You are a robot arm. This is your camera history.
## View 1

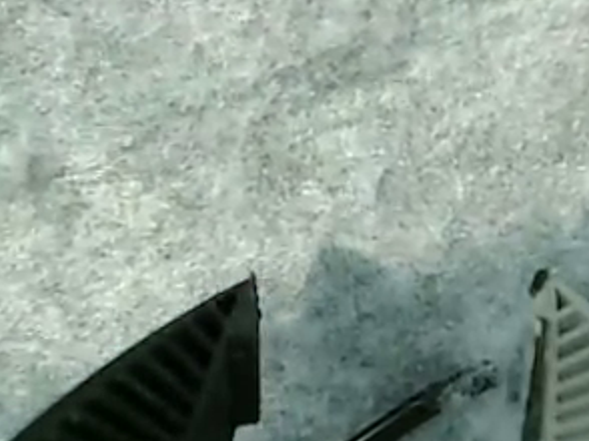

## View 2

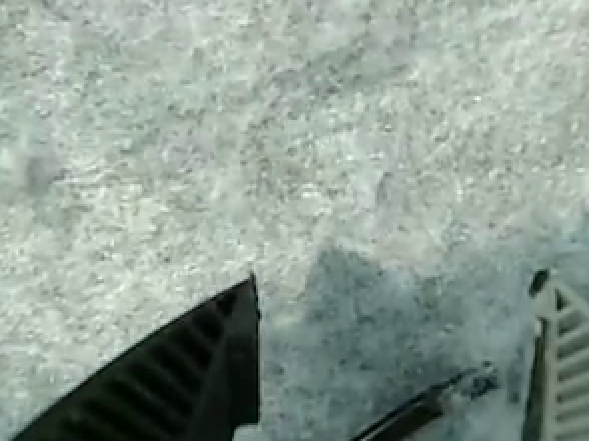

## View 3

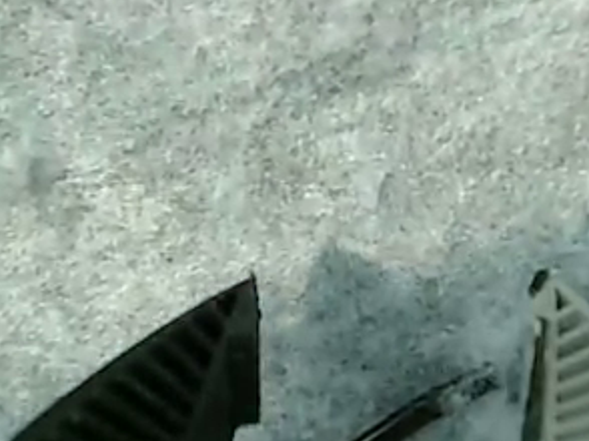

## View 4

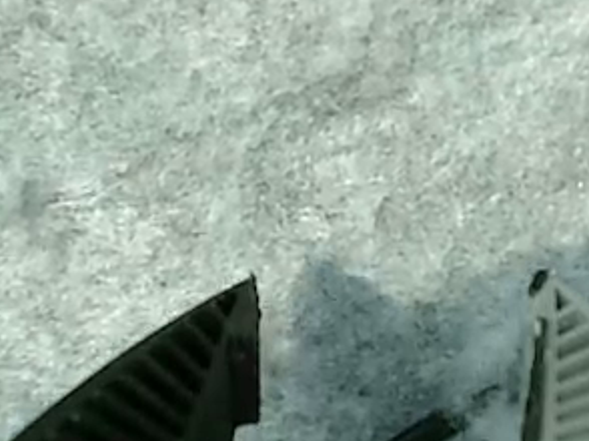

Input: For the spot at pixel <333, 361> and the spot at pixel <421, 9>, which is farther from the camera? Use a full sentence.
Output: Of the spot at pixel <333, 361> and the spot at pixel <421, 9>, the camera is farther from the spot at pixel <333, 361>.
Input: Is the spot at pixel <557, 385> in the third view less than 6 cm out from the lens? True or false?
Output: False.
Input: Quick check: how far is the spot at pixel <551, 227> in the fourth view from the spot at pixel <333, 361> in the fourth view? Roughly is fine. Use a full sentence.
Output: The straight-line distance between the spot at pixel <551, 227> in the fourth view and the spot at pixel <333, 361> in the fourth view is 4 cm.
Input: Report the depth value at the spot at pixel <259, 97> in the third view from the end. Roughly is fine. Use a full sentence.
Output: The camera depth at the spot at pixel <259, 97> in the third view from the end is 13 cm.
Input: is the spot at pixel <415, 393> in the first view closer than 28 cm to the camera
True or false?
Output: True.
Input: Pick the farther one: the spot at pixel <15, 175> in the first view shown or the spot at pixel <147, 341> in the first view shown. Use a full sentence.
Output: Between the spot at pixel <15, 175> in the first view shown and the spot at pixel <147, 341> in the first view shown, the more distant from the lens is the spot at pixel <15, 175> in the first view shown.
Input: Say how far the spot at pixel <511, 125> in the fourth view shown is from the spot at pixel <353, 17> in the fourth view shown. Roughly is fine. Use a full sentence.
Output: The vector from the spot at pixel <511, 125> in the fourth view shown to the spot at pixel <353, 17> in the fourth view shown has a length of 3 cm.
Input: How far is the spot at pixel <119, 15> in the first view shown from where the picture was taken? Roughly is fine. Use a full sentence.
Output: The z-distance from the camera to the spot at pixel <119, 15> in the first view shown is 13 cm.
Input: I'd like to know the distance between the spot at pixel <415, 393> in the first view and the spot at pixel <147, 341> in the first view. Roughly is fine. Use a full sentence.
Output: The distance separating the spot at pixel <415, 393> in the first view and the spot at pixel <147, 341> in the first view is roughly 6 cm.
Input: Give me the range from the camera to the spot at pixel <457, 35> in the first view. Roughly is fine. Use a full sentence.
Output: In camera coordinates, the spot at pixel <457, 35> in the first view has a depth of 13 cm.
